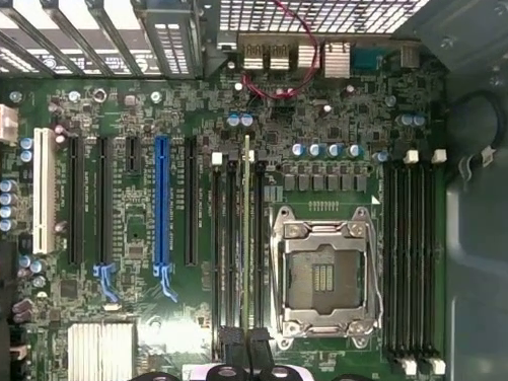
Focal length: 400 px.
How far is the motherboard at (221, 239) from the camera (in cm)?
29.0
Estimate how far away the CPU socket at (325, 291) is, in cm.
28.6
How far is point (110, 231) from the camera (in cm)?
28.6
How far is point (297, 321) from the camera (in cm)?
28.7
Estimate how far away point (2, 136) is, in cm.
26.4
